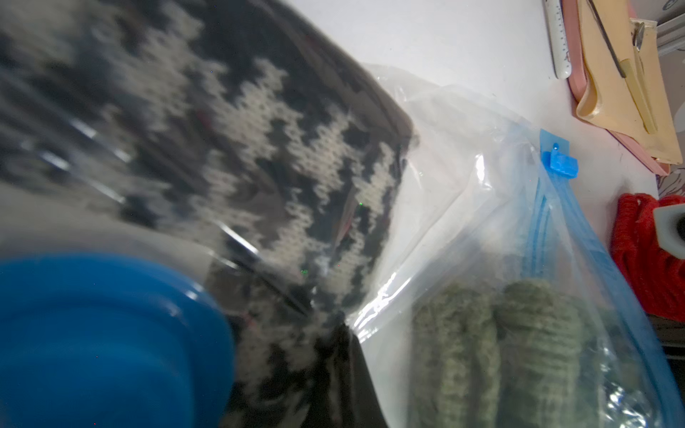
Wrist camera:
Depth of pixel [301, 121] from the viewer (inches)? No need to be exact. About 3 in
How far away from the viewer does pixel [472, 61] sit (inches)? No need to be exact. About 7 in
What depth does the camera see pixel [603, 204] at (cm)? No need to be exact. About 28 cm
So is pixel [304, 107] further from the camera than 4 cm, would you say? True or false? True
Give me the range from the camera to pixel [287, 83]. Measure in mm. About 69 mm
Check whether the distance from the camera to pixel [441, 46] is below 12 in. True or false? True
